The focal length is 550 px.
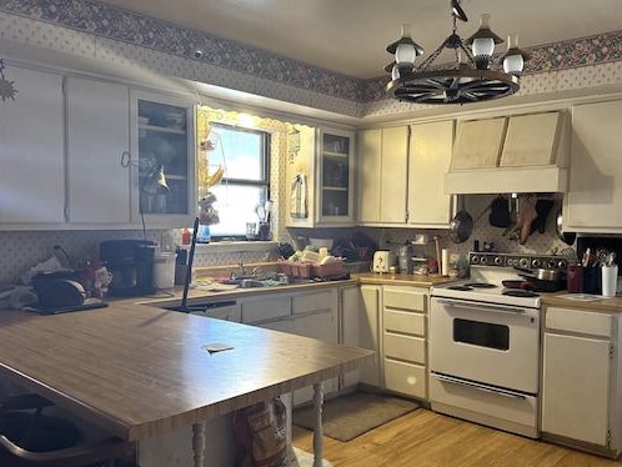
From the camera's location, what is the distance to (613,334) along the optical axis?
3.05 metres

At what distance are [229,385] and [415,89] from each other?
5.06 ft

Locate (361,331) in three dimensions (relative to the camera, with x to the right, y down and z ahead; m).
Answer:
(0.40, 0.77, 4.29)

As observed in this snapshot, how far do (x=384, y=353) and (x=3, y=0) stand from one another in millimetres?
3233

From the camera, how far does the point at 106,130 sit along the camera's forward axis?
10.2 feet

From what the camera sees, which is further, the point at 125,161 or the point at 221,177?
the point at 221,177

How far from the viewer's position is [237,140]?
14.2 feet

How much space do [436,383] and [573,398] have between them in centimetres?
93

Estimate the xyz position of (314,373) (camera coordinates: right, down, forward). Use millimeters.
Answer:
(10, 413, 1595)

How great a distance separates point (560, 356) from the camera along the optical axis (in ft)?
10.6

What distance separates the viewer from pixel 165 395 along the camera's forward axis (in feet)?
4.61

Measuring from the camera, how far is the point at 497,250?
4146 millimetres

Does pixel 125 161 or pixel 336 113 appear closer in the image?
pixel 125 161

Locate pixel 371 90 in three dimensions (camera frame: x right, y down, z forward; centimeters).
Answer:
(50, -116, 448)

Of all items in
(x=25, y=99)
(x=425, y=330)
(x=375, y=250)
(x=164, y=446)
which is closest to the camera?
(x=164, y=446)

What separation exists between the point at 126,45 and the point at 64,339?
1.73m

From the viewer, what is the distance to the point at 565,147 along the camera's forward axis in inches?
138

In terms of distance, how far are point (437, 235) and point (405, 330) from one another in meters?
0.94

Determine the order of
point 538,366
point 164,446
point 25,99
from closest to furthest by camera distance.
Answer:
point 164,446
point 25,99
point 538,366

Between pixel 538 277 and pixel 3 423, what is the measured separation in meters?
3.16

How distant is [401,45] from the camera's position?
89.8 inches

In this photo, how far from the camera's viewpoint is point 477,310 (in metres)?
3.58

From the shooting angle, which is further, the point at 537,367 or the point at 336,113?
the point at 336,113
